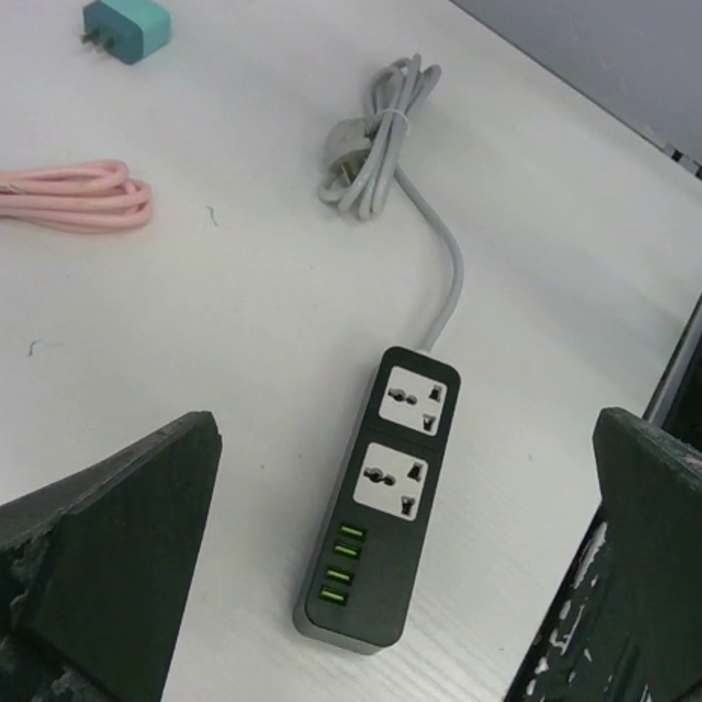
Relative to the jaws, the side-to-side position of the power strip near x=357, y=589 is 2.4cm to the left.
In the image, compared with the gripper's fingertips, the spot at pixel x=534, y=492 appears lower.
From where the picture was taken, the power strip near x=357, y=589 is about 30.6cm away.
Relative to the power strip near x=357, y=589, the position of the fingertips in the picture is higher.
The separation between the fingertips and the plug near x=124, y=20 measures 43.0cm.
